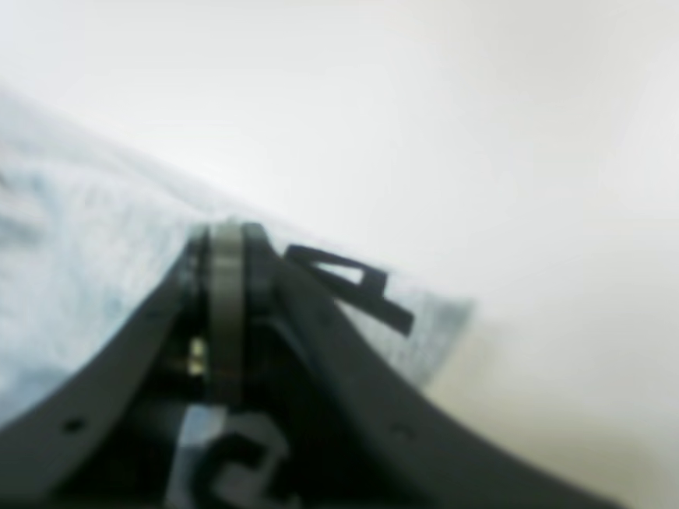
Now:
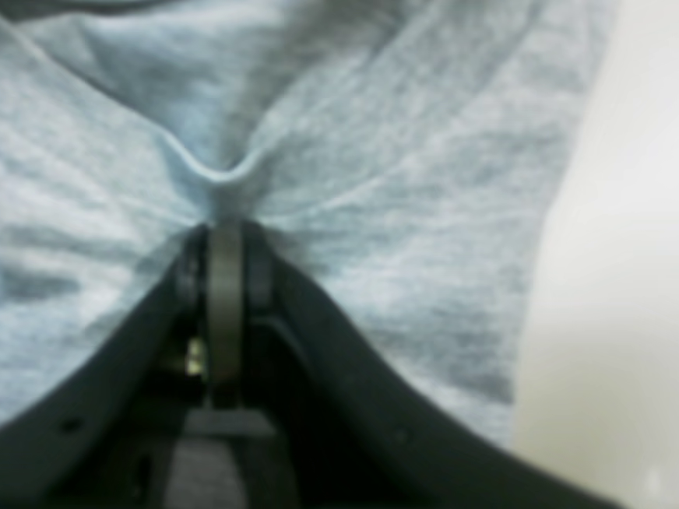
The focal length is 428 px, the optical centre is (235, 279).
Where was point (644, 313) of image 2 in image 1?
[661, 104]
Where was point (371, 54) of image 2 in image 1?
out of view
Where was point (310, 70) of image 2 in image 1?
out of view
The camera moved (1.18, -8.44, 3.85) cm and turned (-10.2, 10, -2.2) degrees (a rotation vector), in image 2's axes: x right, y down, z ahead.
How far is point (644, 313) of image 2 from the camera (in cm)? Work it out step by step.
Match in image 1: (661, 104)
Lens distortion: too large to triangulate
Estimated depth ≈ 10.5 cm
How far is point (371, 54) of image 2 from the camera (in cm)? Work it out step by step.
Match in image 1: out of view, so can't triangulate
Estimated depth ≈ 10.3 cm
